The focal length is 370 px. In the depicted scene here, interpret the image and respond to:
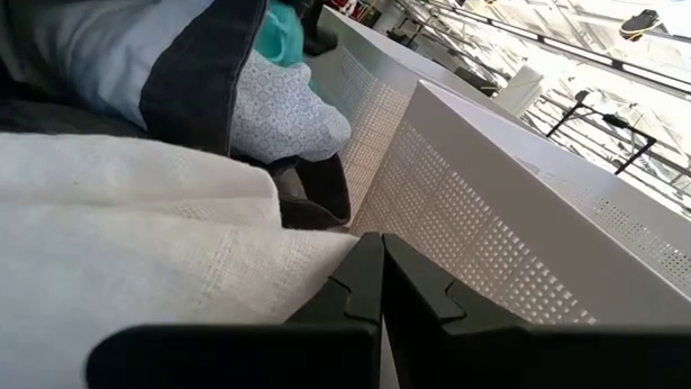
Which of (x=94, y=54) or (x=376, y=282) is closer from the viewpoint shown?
(x=376, y=282)

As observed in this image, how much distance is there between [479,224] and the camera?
196 millimetres

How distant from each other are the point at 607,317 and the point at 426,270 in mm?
102

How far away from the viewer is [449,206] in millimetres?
215

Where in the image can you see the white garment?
(116, 237)

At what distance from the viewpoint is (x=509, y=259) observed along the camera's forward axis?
6.93 inches

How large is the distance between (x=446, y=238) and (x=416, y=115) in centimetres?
9.5

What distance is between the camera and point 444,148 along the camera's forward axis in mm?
228

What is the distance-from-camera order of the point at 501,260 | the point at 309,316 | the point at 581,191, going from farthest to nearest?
the point at 581,191, the point at 501,260, the point at 309,316

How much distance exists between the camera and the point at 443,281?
2.87 inches

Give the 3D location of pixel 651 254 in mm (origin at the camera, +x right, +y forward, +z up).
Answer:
(310, 368, -61)

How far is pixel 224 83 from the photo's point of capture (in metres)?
0.185

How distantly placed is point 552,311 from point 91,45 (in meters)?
0.256

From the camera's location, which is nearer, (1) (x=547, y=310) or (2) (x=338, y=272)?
(2) (x=338, y=272)

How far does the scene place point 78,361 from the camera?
70mm

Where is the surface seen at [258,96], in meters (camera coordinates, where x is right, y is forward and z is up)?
(-0.053, 0.223, 0.060)

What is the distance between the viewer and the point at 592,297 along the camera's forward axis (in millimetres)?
140

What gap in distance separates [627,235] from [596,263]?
0.317m
